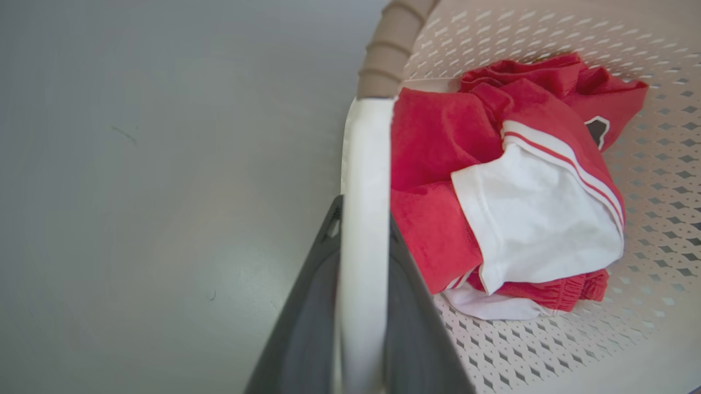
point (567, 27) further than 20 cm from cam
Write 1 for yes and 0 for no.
0
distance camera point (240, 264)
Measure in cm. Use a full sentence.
From where the picture was taken, point (240, 264) is about 22.1 cm away.
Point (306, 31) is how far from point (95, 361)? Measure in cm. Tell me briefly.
Point (95, 361) and point (306, 31) sit about 32.3 cm from each other.
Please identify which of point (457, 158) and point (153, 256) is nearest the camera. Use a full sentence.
Looking at point (457, 158) and point (153, 256), what sits nearer the lens is point (457, 158).
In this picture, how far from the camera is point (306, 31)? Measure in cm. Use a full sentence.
From where the picture was taken, point (306, 31) is about 19.7 cm away.
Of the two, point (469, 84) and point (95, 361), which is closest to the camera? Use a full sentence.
Measured from the camera, the closer of point (469, 84) and point (95, 361) is point (469, 84).
